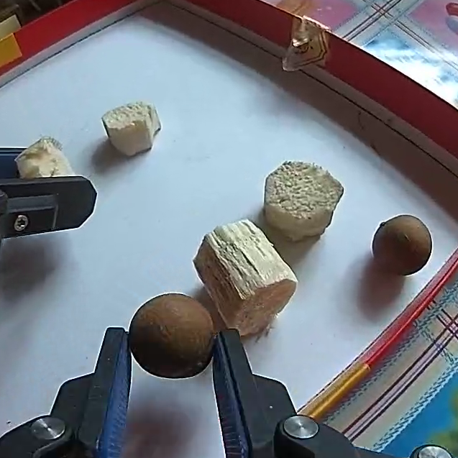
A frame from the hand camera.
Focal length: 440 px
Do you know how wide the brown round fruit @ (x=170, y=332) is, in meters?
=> 0.022
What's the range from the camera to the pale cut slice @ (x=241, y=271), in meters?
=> 0.127
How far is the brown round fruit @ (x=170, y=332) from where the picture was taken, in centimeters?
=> 11.2
